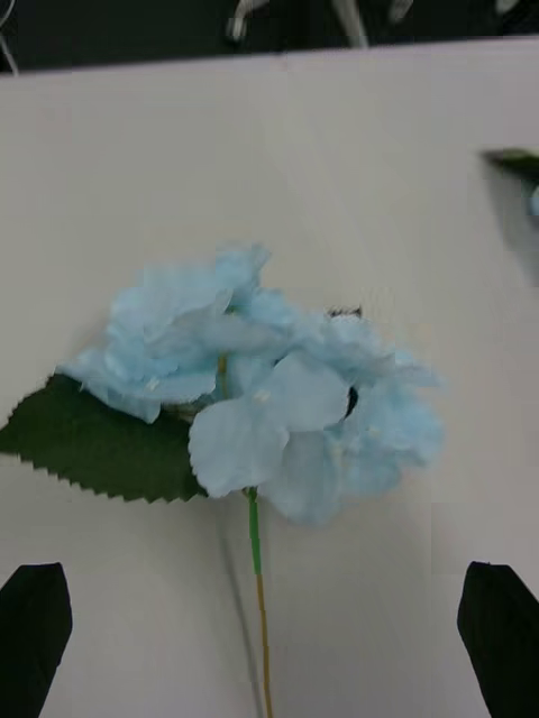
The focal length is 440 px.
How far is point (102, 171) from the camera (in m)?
0.272
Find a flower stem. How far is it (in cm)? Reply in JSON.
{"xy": [253, 509], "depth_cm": 24.3}
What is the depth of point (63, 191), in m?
0.261
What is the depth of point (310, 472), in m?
0.170
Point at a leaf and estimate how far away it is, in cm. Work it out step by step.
Position in the image: (61, 427)
Edges: (91, 490), (119, 412)
Span in pixels = √((119 − 91)² + (490 − 412)²) = 83 px
Physical span ≈ 3.0 cm
Depth = focal length × physical span ÷ span in pixels = 440 × 3.0 ÷ 83 = 15.9 cm
